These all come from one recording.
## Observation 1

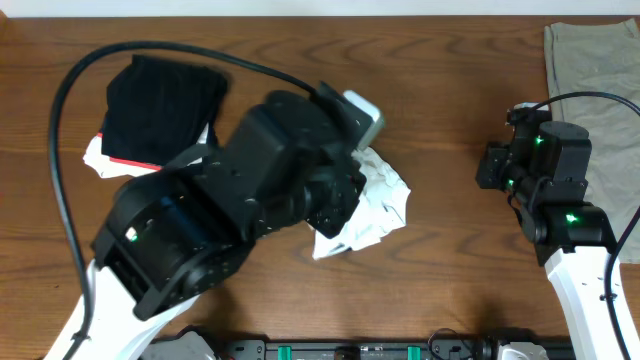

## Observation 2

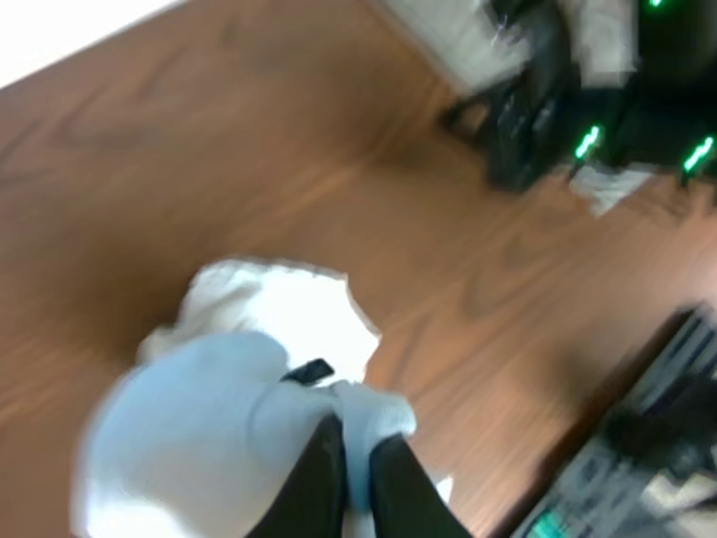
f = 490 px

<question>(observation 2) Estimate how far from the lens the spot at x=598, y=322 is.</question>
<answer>Looking through the camera, the spot at x=598, y=322 is about 56.1 centimetres away.</answer>
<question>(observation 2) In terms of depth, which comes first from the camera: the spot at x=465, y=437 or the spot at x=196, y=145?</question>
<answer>Checking the spot at x=465, y=437 against the spot at x=196, y=145, the one with less depth is the spot at x=465, y=437.</answer>
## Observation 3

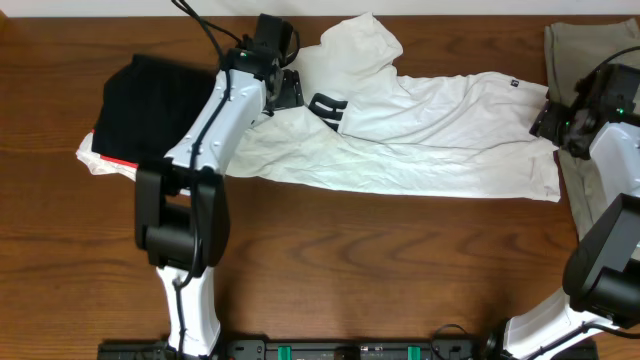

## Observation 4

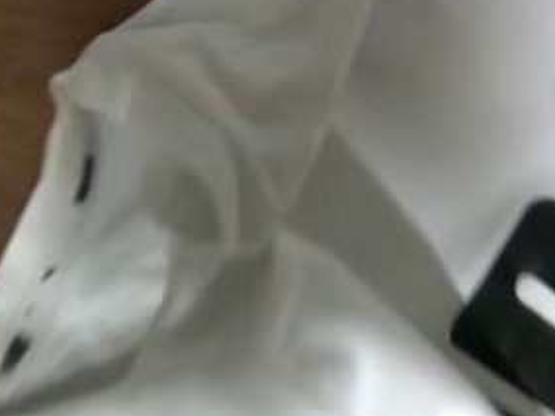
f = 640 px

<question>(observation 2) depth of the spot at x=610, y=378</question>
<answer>The image puts the spot at x=610, y=378 at a depth of 54.0 centimetres.</answer>
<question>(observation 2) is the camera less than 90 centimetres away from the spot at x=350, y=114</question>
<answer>Yes.</answer>
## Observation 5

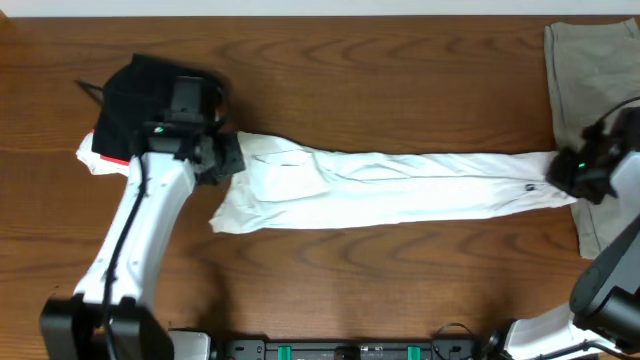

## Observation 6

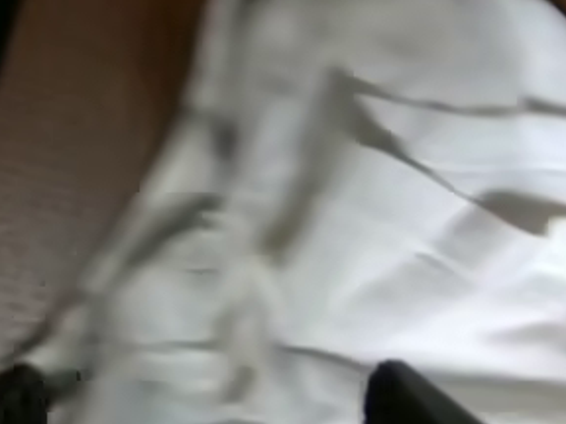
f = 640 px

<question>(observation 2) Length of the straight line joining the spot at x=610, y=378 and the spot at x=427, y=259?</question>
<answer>The spot at x=610, y=378 and the spot at x=427, y=259 are 24.3 centimetres apart.</answer>
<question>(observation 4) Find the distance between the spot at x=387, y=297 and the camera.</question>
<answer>The distance between the lens and the spot at x=387, y=297 is 19.0 centimetres.</answer>
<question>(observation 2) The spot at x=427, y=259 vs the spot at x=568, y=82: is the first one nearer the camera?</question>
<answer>No.</answer>
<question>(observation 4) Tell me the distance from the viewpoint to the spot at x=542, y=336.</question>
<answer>In camera coordinates, the spot at x=542, y=336 has a depth of 19.6 centimetres.</answer>
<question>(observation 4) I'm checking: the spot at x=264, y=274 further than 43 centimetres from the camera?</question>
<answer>No.</answer>
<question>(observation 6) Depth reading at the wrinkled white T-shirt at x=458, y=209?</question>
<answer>The distance between the camera and the wrinkled white T-shirt at x=458, y=209 comes out to 23.5 centimetres.</answer>
